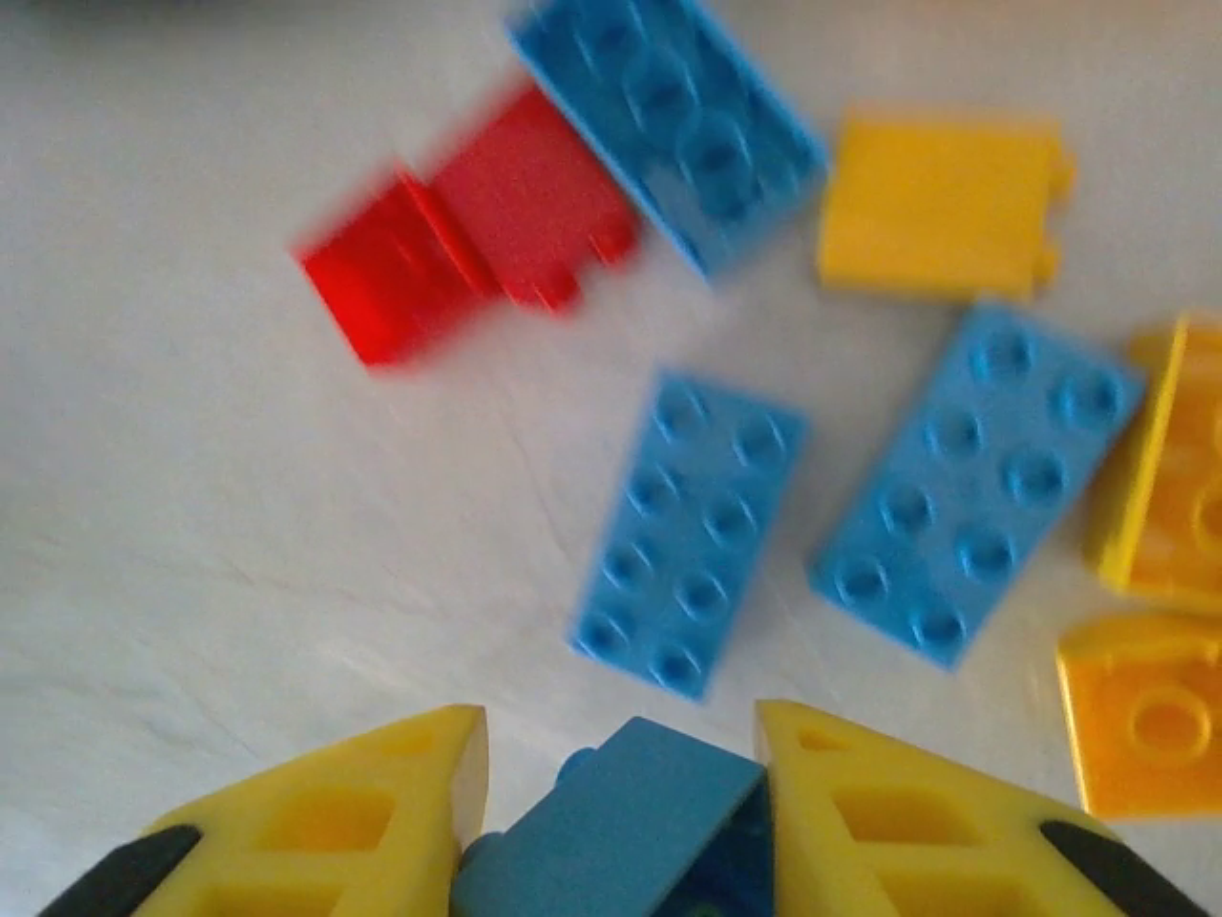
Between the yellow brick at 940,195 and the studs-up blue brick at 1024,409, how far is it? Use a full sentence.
The distance separating the studs-up blue brick at 1024,409 and the yellow brick at 940,195 is roughly 42mm.
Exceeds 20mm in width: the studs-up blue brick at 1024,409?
Yes.
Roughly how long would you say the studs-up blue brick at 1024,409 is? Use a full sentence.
From one end to the other, the studs-up blue brick at 1024,409 is roughly 63mm.
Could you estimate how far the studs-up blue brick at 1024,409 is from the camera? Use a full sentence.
Looking through the camera, the studs-up blue brick at 1024,409 is about 134mm away.
